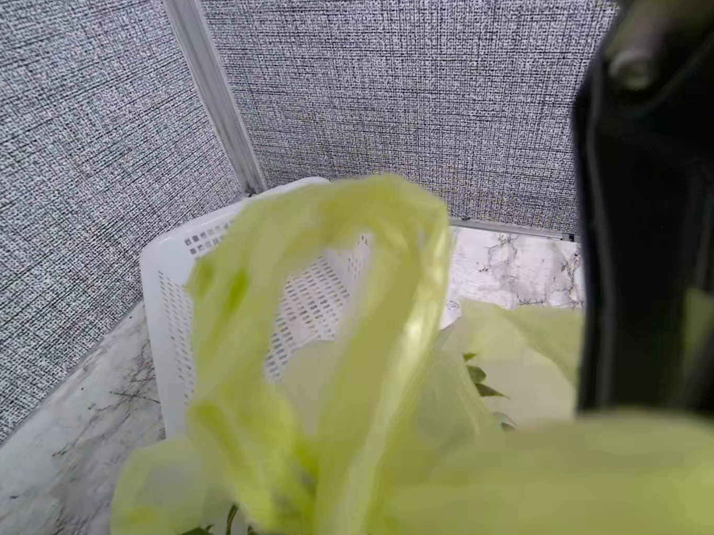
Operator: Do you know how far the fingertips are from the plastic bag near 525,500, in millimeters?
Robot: 57 mm in a straight line.
